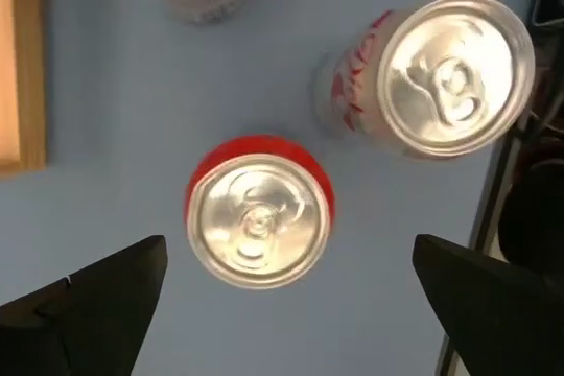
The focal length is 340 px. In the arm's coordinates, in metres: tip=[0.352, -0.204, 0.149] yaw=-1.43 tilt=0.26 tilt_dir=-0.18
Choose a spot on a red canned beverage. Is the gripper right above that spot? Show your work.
Red canned beverage: pixel (259, 207)
Going straight down, the gripper lands at: (277, 230)
Gap right in the picture: about -0.008 m
Gap up in the picture: about 0.010 m
Picture right, in the arm's axes = (cos(yaw), sin(yaw)) = (cos(-1.43), sin(-1.43)) = (0.140, -0.990)
Picture up, in the arm's axes = (-sin(yaw), cos(yaw)) = (0.990, 0.140)
Move = gap right * picture right + gap up * picture up = -0.008 * (0.140, -0.990) + 0.010 * (0.990, 0.140) = (0.009, 0.009) m
Goal = tip + move = (0.352, -0.204) + (0.009, 0.009) = (0.361, -0.195) m
Length of the move = sqrt(0.009^2 + 0.009^2) = 0.013 m
Lined up (within 0.02 m)? 0.013 < 0.02, so yes
